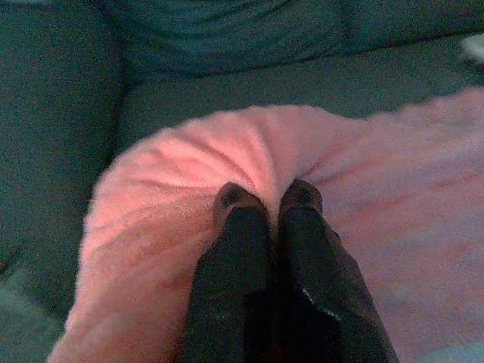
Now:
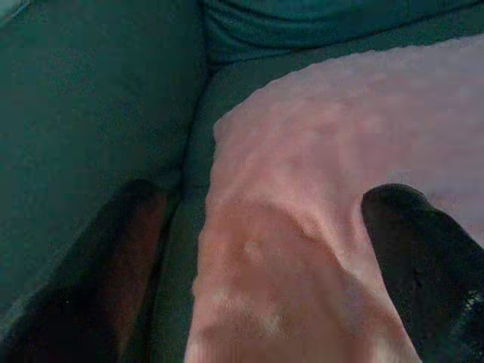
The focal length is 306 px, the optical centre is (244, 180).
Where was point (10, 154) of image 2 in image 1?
out of view
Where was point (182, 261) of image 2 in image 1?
hidden
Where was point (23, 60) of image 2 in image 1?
out of view
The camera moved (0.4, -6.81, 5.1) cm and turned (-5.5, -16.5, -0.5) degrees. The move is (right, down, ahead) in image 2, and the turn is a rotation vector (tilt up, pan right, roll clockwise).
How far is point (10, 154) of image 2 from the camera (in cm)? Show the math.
Match in image 1: out of view, so can't triangulate
Depth by eye ≈ 16.0 cm
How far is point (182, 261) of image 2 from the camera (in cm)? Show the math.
Match in image 1: hidden, so can't triangulate
Depth by eye ≈ 21.3 cm
